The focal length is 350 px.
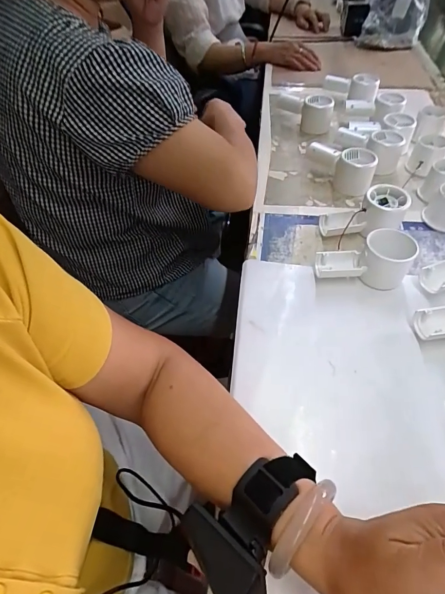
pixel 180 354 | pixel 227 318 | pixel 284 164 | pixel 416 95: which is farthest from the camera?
pixel 416 95

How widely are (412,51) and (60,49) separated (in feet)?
3.471

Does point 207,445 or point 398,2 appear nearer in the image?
point 207,445

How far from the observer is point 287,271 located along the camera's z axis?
1.537 feet

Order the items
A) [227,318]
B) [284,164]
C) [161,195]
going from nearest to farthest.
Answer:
[161,195]
[284,164]
[227,318]

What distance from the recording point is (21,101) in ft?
1.363

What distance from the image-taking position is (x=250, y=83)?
41.53 inches

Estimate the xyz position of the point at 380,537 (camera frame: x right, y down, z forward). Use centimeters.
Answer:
(8.2, 12.5, 18.3)

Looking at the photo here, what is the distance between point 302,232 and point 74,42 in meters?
0.359

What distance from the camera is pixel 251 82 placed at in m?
1.052

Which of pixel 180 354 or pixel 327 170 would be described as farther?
pixel 327 170

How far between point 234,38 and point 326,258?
2.987ft

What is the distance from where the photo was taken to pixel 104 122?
0.412 metres

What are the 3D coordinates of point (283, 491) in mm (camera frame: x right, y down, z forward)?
(41, 131, 236)

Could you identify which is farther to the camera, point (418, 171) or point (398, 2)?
point (398, 2)

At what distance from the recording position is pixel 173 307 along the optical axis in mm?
690

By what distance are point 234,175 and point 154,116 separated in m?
0.117

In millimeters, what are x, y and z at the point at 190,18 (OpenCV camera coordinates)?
(-83, -720, 910)

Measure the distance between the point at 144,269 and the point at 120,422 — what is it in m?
0.279

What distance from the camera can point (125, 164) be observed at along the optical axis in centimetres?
43.7

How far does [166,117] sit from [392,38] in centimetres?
92.1

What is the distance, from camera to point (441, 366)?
37.3 cm

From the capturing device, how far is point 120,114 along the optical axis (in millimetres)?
406
